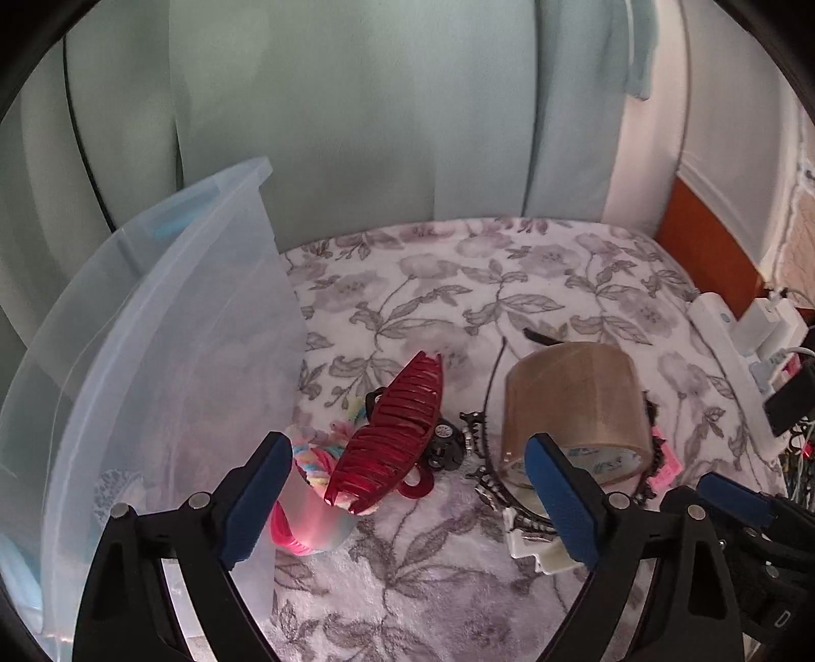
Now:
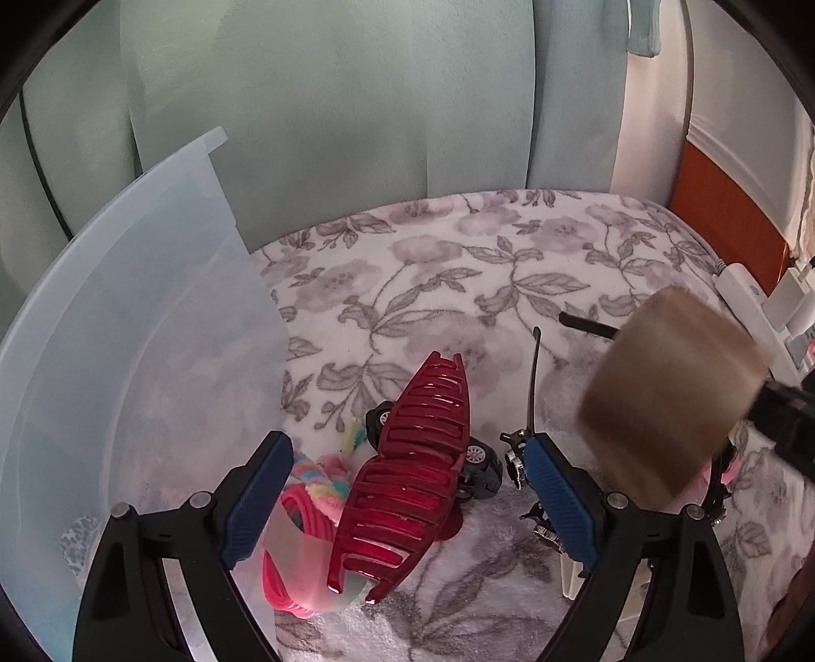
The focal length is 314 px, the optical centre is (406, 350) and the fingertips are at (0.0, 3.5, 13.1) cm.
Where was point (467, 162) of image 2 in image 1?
[470, 190]
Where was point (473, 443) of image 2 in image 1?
[443, 423]
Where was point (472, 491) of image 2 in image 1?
[443, 462]
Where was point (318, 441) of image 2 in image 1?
[327, 416]
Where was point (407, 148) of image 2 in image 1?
[417, 177]
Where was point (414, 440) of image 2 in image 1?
[394, 419]
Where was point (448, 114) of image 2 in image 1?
[454, 149]
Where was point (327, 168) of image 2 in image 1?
[348, 189]
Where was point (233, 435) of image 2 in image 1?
[256, 409]
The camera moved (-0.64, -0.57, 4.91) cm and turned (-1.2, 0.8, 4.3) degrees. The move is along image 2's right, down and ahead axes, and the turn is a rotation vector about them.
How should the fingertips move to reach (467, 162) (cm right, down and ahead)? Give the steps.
Same point in image 1: (470, 190)
Lens distortion: too large to triangulate
Depth by eye ≈ 26.0 cm
Right of the camera ≈ 6.0 cm
Down from the camera ≈ -18.2 cm
Offset = (right, down, depth) - fingertips = (6.0, -18.2, 26.0) - (0.0, 3.5, 13.1) = (6.0, -21.7, 12.9) cm
Between the fingers? no
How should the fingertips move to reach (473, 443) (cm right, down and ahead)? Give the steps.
Same point in image 1: (443, 423)
Lens distortion: too large to triangulate
Depth by eye ≈ 13.7 cm
Right of the camera ≈ 3.1 cm
Down from the camera ≈ 4.3 cm
Offset = (right, down, depth) - fingertips = (3.1, 4.3, 13.7) - (0.0, 3.5, 13.1) = (3.1, 0.8, 0.6) cm
Between the fingers? maybe
